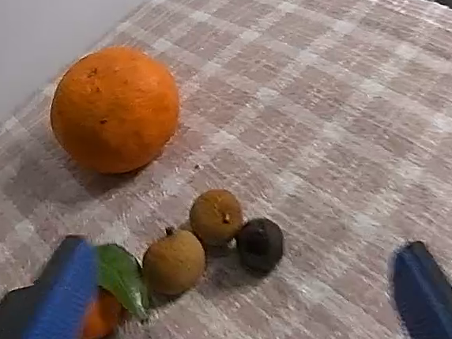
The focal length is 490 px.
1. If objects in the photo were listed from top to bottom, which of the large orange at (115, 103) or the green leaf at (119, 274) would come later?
the green leaf
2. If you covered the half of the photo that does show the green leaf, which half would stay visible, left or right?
right
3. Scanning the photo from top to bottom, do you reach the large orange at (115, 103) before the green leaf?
yes
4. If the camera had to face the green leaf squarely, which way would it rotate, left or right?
left
